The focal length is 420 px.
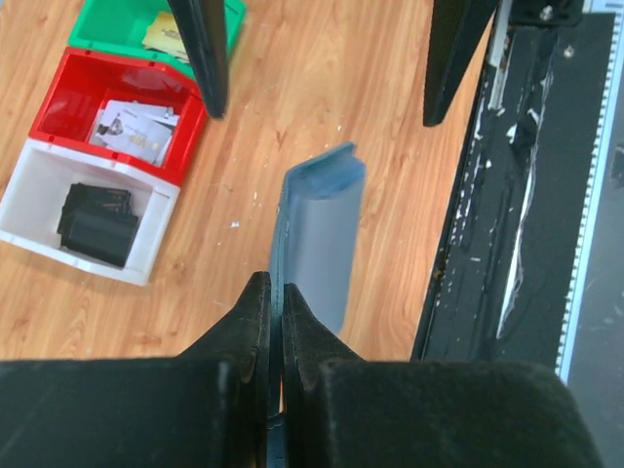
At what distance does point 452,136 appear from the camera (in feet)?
1.556

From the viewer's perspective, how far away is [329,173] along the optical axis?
0.653 feet

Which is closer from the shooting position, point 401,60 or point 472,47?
point 472,47

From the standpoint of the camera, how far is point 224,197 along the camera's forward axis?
0.497 m

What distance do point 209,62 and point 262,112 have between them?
0.398m

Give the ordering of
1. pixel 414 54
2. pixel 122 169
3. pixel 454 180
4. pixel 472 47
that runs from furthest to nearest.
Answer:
pixel 414 54
pixel 454 180
pixel 122 169
pixel 472 47

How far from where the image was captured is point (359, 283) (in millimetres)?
456

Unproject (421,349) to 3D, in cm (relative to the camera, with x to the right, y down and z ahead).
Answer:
(11.1, 11.8, 43.5)

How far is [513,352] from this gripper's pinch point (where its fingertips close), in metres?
0.354

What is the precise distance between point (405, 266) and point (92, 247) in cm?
36.4

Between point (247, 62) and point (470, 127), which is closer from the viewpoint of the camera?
point (470, 127)

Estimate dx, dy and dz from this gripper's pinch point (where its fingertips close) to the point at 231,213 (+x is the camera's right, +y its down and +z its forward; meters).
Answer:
(-0.084, -0.045, 0.343)

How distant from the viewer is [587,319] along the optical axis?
0.418 metres

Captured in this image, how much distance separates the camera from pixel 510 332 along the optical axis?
0.424 m

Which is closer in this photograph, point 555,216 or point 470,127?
point 555,216

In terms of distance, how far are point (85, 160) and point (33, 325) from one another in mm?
225

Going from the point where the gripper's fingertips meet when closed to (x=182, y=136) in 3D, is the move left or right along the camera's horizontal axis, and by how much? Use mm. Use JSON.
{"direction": "left", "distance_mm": 137}

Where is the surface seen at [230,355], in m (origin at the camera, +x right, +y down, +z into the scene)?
(-0.016, 0.024, 0.081)

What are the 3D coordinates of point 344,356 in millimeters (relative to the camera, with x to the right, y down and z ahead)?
(6, 25, 85)

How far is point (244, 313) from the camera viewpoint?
0.108 m

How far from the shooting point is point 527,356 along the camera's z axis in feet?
1.371

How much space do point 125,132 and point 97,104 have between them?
0.065 m

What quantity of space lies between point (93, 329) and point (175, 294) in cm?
11.2

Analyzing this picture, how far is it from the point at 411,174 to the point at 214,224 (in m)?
0.231

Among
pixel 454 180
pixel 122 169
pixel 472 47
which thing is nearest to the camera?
pixel 472 47

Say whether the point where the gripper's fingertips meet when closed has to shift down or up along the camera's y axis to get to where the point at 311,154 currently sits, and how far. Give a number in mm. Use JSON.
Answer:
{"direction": "up", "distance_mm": 112}

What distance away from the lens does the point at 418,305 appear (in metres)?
0.444
